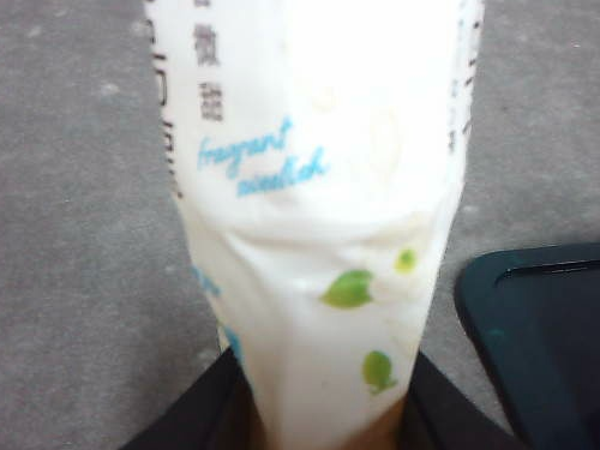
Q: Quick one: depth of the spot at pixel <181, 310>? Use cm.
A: 21.1 centimeters
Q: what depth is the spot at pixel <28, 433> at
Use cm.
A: 17.7 centimeters
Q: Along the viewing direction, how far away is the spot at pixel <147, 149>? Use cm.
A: 27.8 centimeters
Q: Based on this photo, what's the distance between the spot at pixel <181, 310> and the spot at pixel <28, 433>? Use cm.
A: 6.3 centimeters
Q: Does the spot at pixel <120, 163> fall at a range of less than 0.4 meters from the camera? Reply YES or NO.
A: YES
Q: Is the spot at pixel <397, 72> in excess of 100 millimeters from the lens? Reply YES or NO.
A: NO
